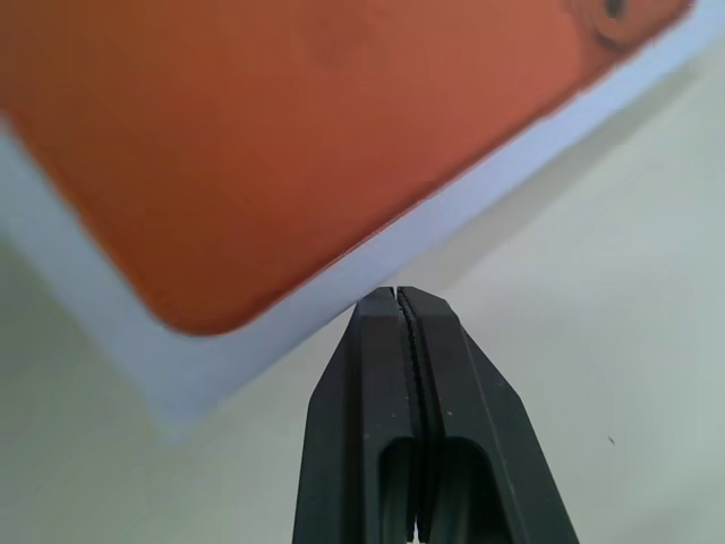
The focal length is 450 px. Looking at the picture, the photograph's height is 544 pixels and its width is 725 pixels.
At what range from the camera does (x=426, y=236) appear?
0.337 feet

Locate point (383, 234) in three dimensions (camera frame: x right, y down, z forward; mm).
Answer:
(6, -8, 99)

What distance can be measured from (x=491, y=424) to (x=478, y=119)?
0.247ft

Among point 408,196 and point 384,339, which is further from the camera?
point 408,196

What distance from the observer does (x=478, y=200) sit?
10.6 cm

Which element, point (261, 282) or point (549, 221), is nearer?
point (261, 282)

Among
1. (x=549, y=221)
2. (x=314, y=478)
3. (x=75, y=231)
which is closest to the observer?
(x=314, y=478)

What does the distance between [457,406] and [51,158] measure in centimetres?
8.7

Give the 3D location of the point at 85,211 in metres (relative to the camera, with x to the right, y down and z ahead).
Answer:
(-0.053, -0.012, 0.086)

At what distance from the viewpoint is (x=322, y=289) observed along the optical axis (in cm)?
9.5

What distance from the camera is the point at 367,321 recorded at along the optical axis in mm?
76

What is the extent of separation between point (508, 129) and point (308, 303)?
0.214ft

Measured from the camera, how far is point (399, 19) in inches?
4.04

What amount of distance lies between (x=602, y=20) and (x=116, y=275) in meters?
0.134

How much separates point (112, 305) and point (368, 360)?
54 mm

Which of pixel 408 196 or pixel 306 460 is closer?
pixel 306 460

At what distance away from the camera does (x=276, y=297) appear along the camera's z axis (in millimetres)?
93

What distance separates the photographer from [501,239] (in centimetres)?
12.9

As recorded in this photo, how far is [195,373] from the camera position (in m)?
0.089

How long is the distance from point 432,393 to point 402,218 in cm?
4.7

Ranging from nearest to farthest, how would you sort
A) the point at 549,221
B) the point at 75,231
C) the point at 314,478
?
the point at 314,478, the point at 75,231, the point at 549,221

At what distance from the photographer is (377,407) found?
6.2 cm

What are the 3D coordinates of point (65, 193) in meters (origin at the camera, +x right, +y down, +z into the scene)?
(-0.057, -0.015, 0.086)
